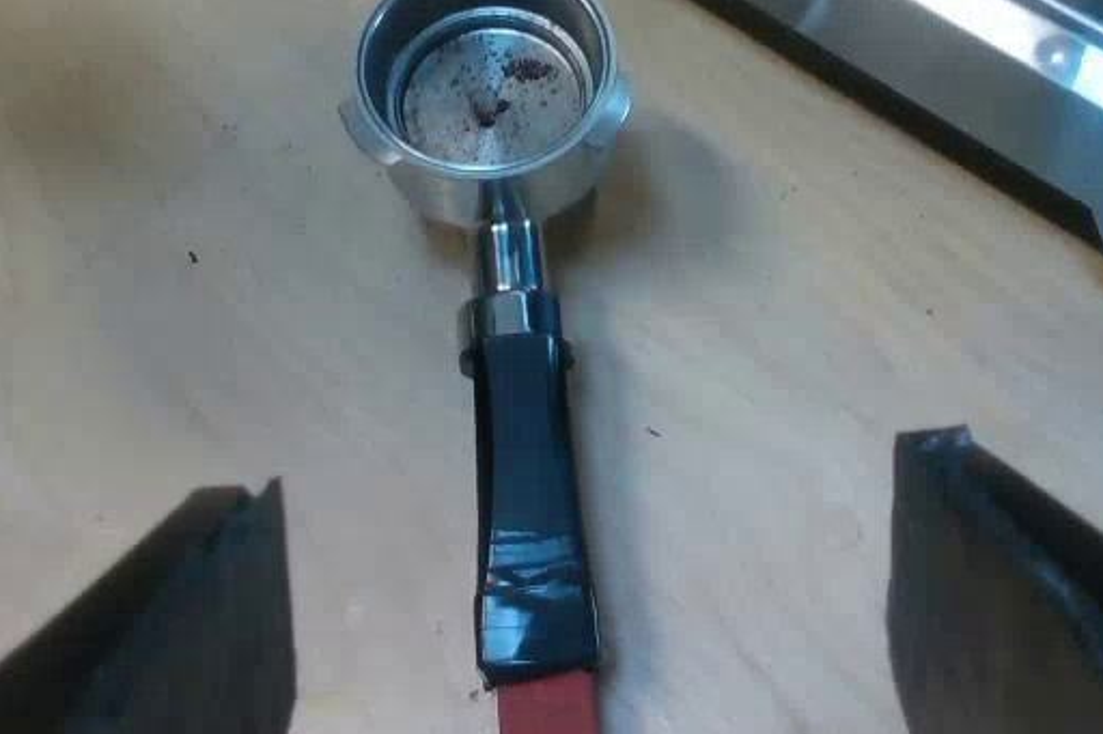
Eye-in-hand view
Query: For the handle at pixel [535, 599], is its width over 2 inches?
[A] No
[B] Yes
Result: A
Query: What depth does the camera see the handle at pixel [535, 599] at?
[A] 10.6 inches
[B] 5.5 inches
[C] 2.8 inches
Result: A
Query: The handle at pixel [535, 599]: how long?
[A] 2.8 inches
[B] 1.5 inches
Result: A
